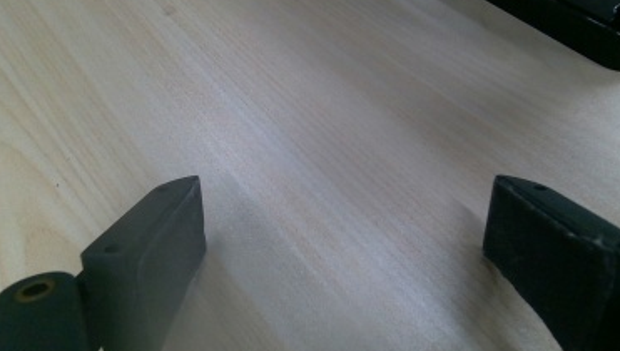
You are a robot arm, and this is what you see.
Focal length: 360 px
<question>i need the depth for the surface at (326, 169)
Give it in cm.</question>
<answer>Around 11.5 cm</answer>
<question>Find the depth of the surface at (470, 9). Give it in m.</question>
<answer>Around 0.150 m</answer>
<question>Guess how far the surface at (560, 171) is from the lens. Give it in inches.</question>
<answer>Around 4.4 in</answer>
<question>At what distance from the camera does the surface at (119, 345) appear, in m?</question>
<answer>Around 0.058 m</answer>
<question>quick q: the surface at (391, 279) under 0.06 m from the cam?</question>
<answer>No</answer>
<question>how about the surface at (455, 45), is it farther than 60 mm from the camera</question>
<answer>Yes</answer>
